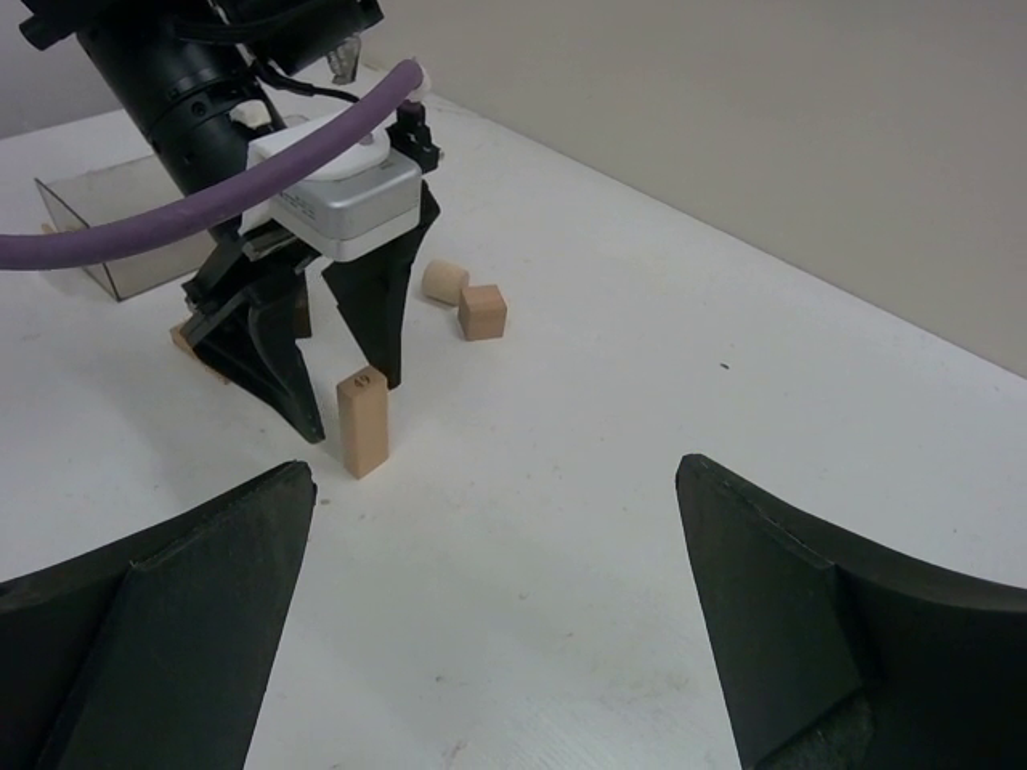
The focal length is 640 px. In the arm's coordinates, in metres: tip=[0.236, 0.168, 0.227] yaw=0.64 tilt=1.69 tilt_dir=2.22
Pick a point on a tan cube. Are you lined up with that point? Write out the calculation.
Tan cube: at (483, 305)
Where the gripper would land if lowered straight down: (448, 759)
Gap right in the image ≈ 0.003 m
Gap up in the image ≈ 0.294 m
Image right, in the arm's axes = (cos(yaw), sin(yaw)) = (cos(0.64), sin(0.64)) = (0.802, 0.597)
Image up, in the arm's axes = (-sin(yaw), cos(yaw)) = (-0.597, 0.802)
Move = gap right × image right + gap up × image up = 0.003 × (0.802, 0.597) + 0.294 × (-0.597, 0.802) = (-0.173, 0.238) m
Goal = tip + move = (0.236, 0.168) + (-0.173, 0.238) = (0.063, 0.406) m
Length of the move = √((-0.173)² + 0.238²) = 0.294 m
Lined up (within 0.02 m)? 0.294 ≥ 0.02, so no
